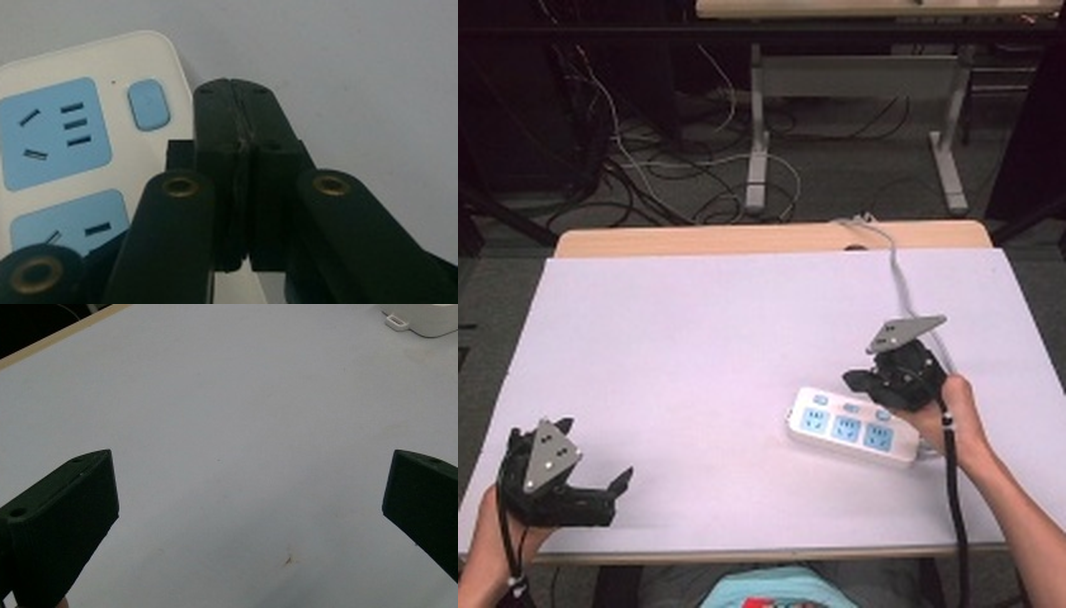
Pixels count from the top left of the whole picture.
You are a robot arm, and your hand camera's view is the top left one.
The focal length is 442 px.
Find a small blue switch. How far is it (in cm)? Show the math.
Position in the image: (149, 100)
Opposite edges: (132, 109), (164, 101)
Size in the image = √((164 − 132)² + (109 − 101)²) = 33 px
Real size ≈ 1.1 cm
Distance = focal length × real size / size in the image = 442 × 1.1 / 33 = 14.7 cm
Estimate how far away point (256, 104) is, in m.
0.089
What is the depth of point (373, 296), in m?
0.050
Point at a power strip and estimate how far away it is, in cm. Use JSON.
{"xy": [55, 142], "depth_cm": 14.2}
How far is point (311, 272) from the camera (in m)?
0.066
